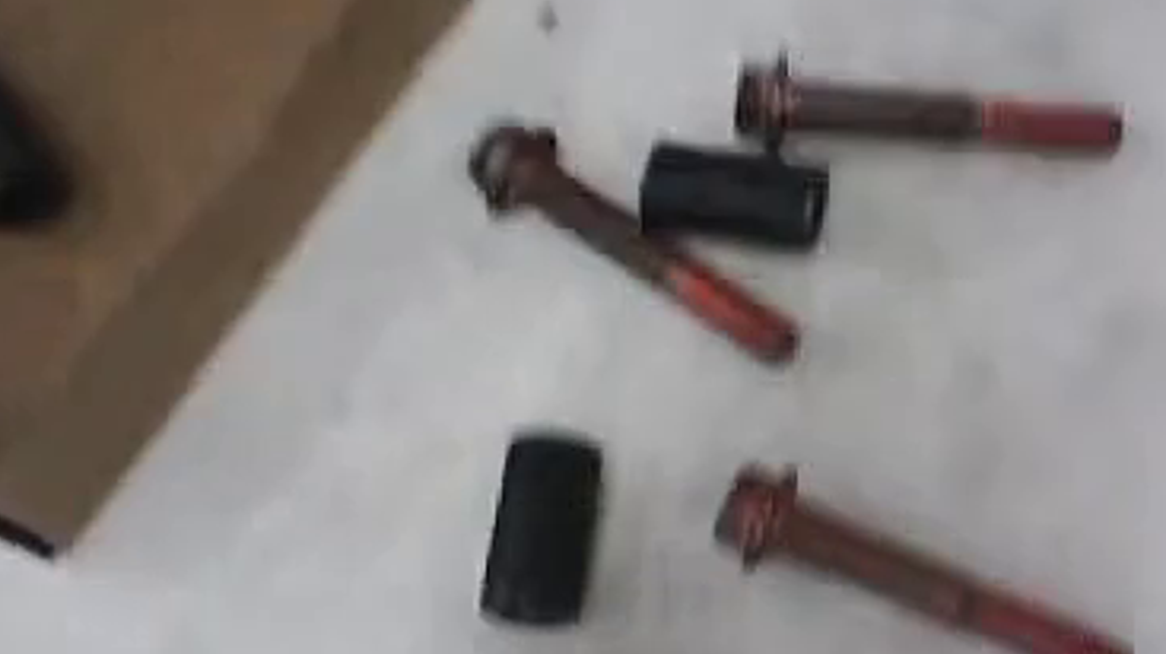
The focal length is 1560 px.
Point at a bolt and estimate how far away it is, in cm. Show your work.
Location: (764, 519)
Edges: (726, 503), (1127, 645)
Apparent size = √((1127 − 726)² + (645 − 503)²) = 425 px
Physical size ≈ 7.3 cm
Distance from the camera = focal length × physical size ÷ apparent size = 1560 × 7.3 ÷ 425 = 26.8 cm
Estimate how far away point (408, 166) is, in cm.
32.2
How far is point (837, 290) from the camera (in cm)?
30.0
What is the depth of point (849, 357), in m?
0.295
